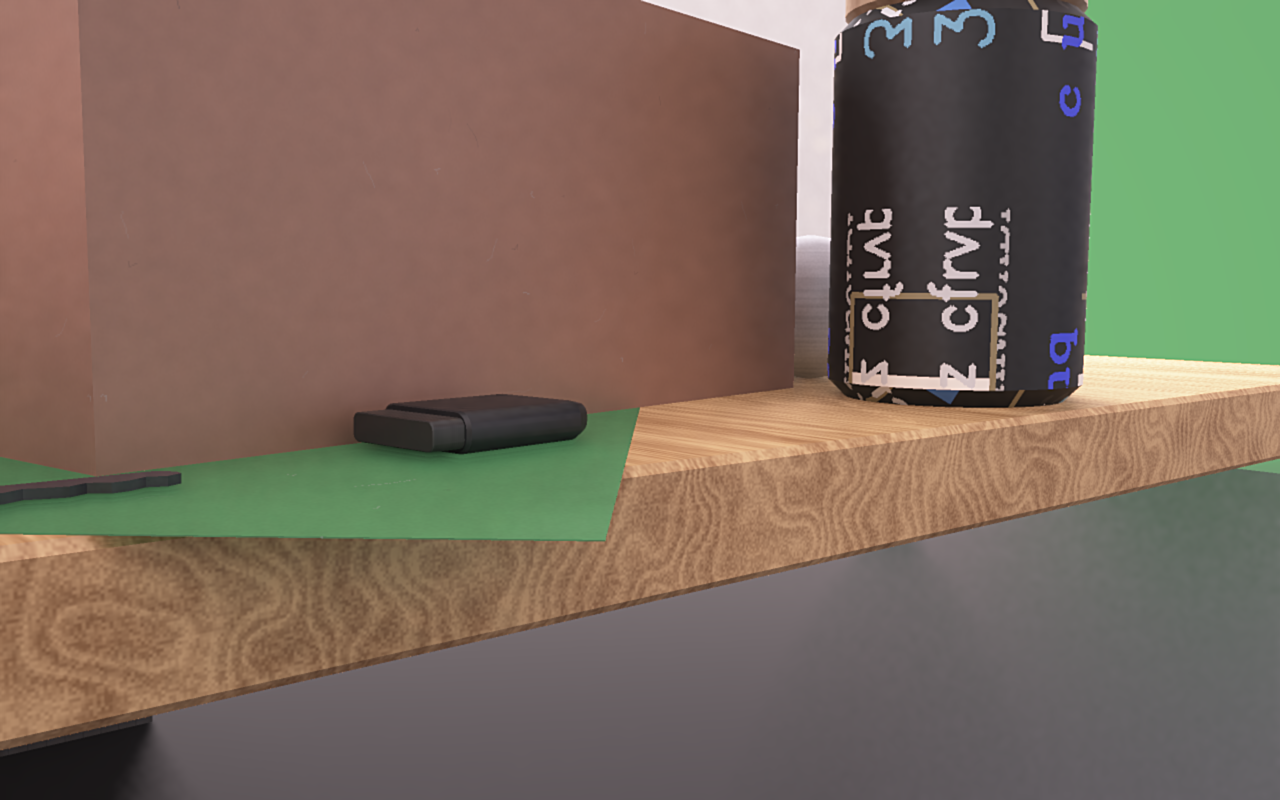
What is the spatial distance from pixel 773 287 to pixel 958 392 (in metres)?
0.083

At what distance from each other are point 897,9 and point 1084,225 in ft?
0.291

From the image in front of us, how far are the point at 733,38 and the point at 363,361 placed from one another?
182mm

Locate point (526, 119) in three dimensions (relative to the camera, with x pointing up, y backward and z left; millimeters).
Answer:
(74, -314, 30)

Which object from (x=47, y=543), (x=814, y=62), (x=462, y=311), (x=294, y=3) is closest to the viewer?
(x=47, y=543)

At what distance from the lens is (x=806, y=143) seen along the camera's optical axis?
445.3 centimetres

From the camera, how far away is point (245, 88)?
24.8 cm

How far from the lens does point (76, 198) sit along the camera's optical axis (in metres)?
0.225

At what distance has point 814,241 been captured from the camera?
0.462 metres

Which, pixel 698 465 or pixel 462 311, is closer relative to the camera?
pixel 698 465

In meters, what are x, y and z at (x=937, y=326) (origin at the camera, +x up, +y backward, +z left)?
(0.022, -0.361, -0.090)

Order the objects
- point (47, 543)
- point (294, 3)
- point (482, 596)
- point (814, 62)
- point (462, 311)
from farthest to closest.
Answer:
point (814, 62) → point (462, 311) → point (294, 3) → point (482, 596) → point (47, 543)

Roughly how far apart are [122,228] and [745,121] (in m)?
0.223

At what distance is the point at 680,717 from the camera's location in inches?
75.52

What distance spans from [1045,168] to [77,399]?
27.2cm

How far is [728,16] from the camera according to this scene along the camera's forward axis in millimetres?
4196

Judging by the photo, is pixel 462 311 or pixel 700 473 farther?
pixel 462 311

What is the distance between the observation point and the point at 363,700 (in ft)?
6.520

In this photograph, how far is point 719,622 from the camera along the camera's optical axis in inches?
96.75

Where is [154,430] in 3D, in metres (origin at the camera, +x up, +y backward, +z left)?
(-0.006, -0.237, 0.097)

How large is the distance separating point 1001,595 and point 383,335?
2599mm

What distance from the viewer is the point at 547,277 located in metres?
0.324

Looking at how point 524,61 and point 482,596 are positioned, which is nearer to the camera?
point 482,596
